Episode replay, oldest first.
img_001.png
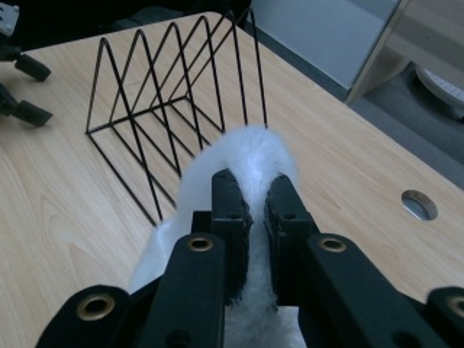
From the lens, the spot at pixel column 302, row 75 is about 577mm away.
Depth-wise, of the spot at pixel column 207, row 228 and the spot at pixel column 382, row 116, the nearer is the spot at pixel column 207, row 228.
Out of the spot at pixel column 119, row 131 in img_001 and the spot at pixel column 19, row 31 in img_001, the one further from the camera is the spot at pixel column 19, row 31 in img_001.
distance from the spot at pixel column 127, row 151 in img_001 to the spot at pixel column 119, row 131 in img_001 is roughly 38mm
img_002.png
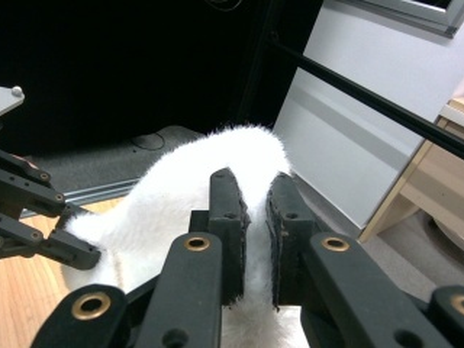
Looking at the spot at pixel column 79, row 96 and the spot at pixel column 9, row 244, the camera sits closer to the spot at pixel column 9, row 244.
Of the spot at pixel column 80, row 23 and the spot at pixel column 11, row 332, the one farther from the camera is the spot at pixel column 80, row 23.
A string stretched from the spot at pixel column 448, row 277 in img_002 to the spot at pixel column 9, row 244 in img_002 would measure 1758mm.
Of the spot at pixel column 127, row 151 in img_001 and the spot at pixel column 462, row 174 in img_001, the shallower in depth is the spot at pixel column 127, row 151 in img_001.
